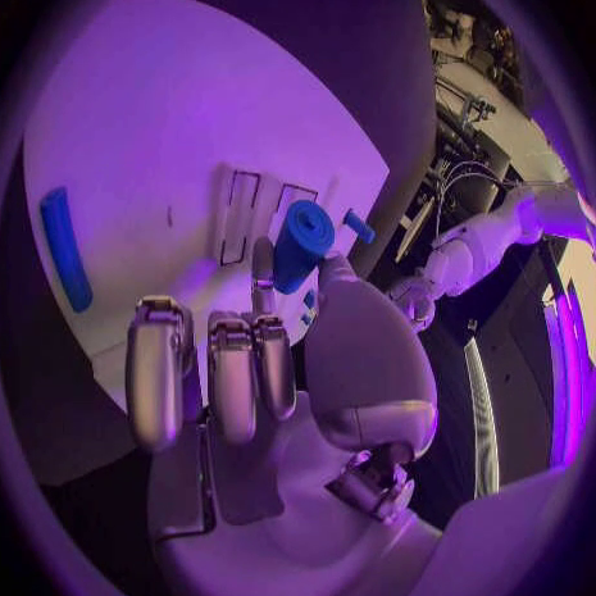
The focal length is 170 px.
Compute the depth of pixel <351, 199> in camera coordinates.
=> 20.8 centimeters.
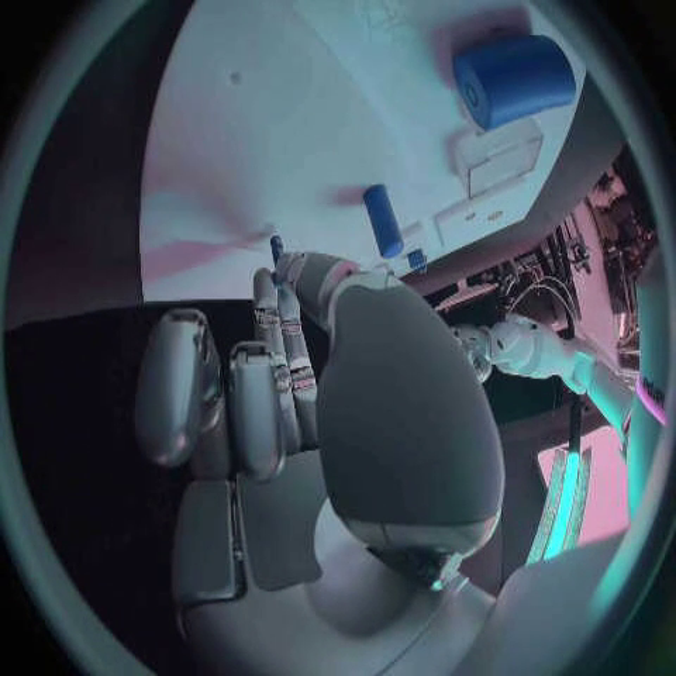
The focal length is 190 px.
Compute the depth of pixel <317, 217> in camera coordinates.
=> 13.3 centimeters.
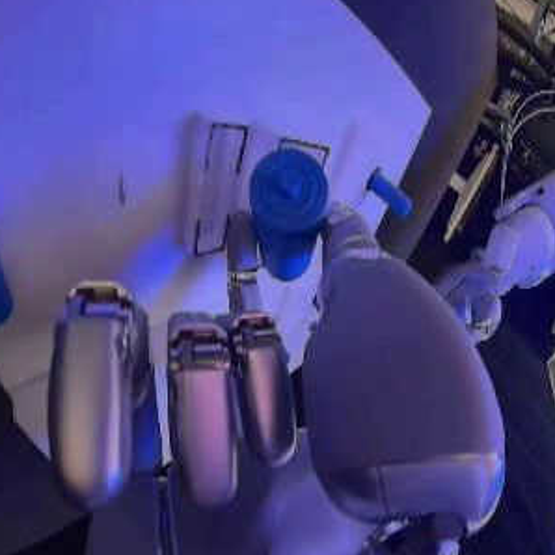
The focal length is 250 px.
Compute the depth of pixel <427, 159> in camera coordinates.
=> 32.3 centimeters.
